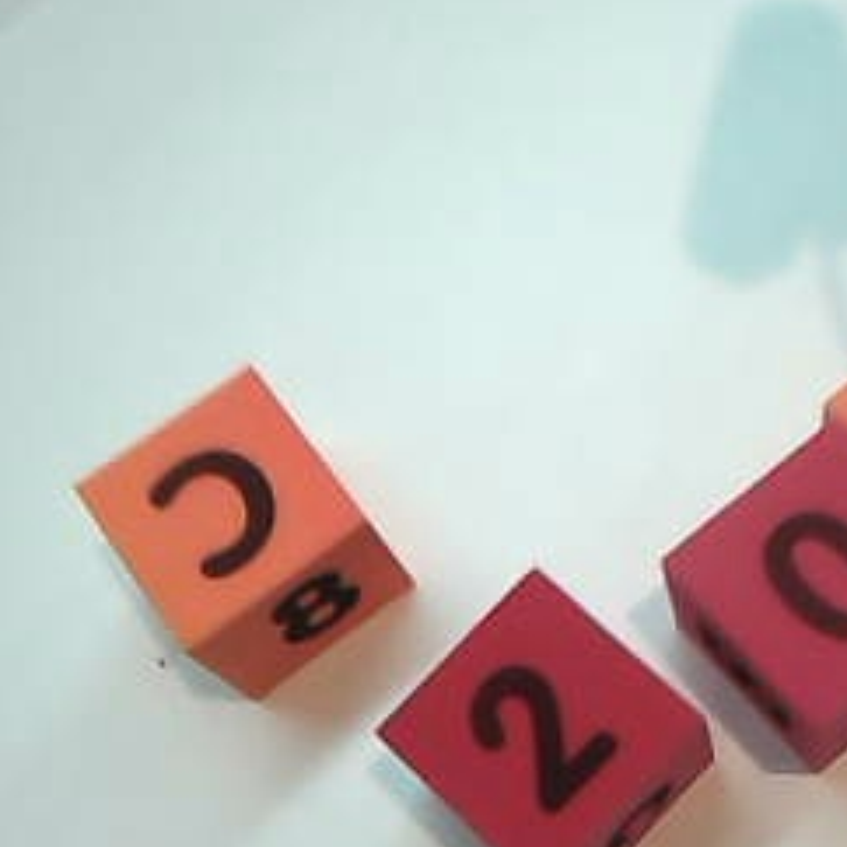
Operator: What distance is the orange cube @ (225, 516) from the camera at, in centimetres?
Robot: 36.0 cm
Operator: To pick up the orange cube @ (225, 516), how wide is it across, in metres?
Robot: 0.048 m
